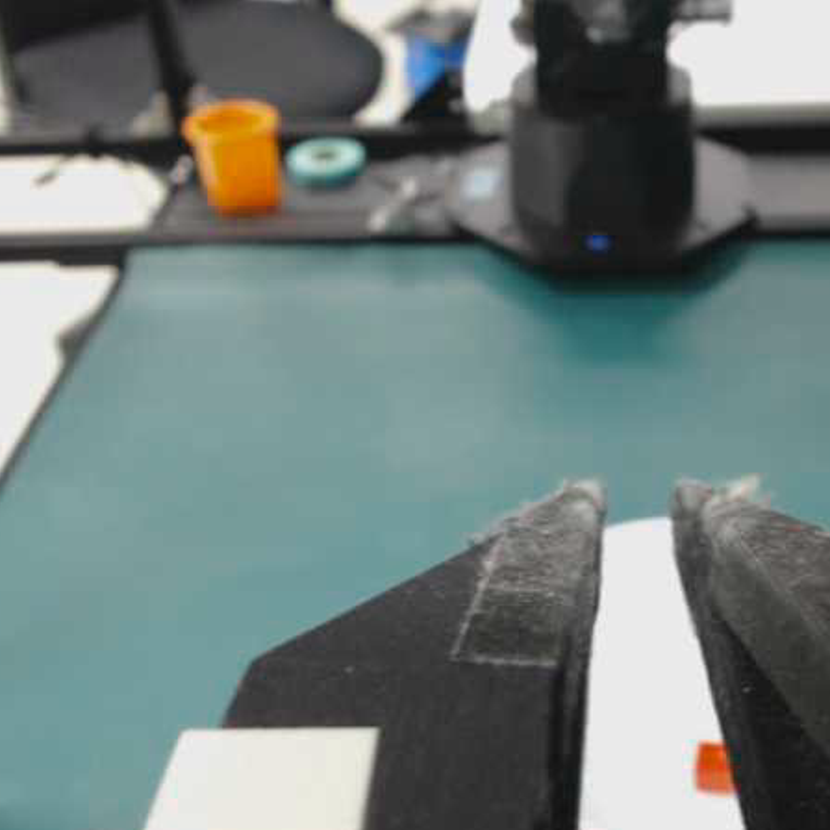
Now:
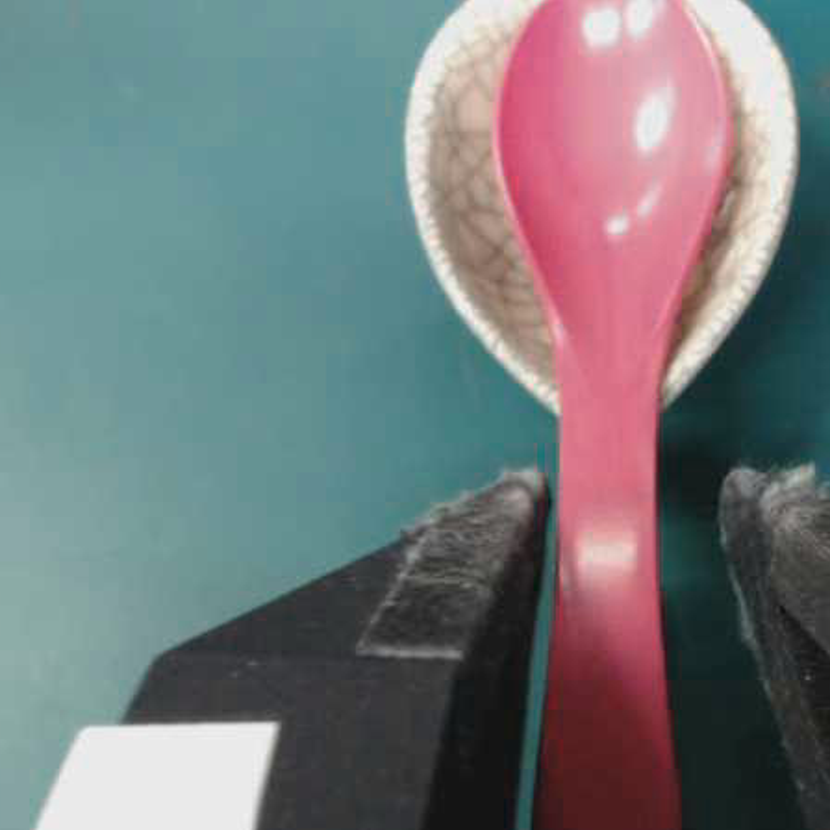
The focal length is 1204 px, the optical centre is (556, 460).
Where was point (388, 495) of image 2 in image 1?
out of view
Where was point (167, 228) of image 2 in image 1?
out of view
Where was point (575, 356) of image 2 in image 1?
out of view
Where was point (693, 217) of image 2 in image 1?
out of view
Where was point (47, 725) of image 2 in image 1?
out of view
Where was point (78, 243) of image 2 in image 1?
out of view
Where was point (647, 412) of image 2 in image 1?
out of view
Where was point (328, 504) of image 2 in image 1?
out of view
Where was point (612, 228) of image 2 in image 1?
out of view
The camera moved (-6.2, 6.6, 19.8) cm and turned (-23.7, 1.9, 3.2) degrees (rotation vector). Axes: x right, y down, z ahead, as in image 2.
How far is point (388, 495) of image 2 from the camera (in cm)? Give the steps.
In image 1: out of view, so can't triangulate
Depth by eye ≈ 19.5 cm
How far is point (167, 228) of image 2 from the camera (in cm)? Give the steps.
In image 1: out of view, so can't triangulate
Depth by eye ≈ 22.2 cm
